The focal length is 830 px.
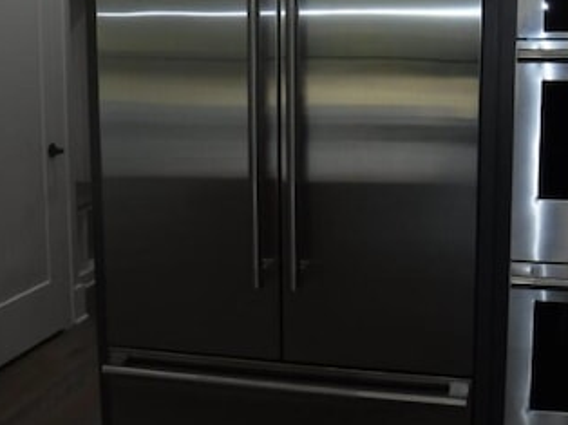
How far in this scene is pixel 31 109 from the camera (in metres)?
3.81

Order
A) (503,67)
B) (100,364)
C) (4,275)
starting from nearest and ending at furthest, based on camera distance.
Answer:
(503,67) → (100,364) → (4,275)

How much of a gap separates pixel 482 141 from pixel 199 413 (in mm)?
1093

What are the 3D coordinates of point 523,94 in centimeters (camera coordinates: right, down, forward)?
(60, -29, 203)

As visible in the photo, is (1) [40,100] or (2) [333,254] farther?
(1) [40,100]

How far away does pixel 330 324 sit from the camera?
2.25 meters

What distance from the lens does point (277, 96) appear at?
215 centimetres

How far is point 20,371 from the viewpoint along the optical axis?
3.76 meters

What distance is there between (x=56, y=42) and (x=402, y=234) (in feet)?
8.10

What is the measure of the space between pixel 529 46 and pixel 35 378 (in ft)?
8.60

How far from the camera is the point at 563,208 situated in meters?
2.09

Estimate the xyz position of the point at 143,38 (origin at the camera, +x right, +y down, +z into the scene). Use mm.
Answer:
(-379, -469, 2215)

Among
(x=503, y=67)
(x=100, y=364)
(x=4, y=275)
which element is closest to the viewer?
(x=503, y=67)

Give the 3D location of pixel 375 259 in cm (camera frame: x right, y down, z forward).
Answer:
(24, 12, 219)

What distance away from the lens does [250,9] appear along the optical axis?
2.11 metres

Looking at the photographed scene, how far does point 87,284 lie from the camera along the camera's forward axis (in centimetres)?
446

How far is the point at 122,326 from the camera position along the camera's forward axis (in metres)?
2.42

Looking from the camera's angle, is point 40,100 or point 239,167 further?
point 40,100

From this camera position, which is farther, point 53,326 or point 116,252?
point 53,326

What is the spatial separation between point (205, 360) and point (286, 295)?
32 cm

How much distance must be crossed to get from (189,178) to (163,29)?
16.0 inches

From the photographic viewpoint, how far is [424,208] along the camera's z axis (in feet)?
6.97

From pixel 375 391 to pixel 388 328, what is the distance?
6.8 inches
